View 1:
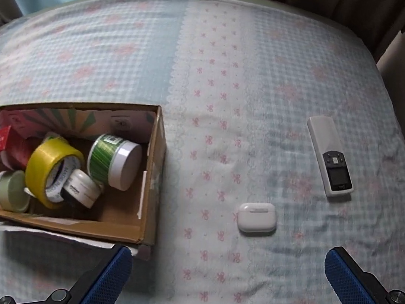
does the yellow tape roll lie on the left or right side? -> left
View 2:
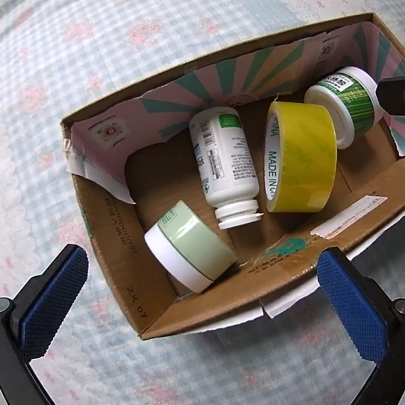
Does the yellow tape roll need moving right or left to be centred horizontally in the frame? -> left
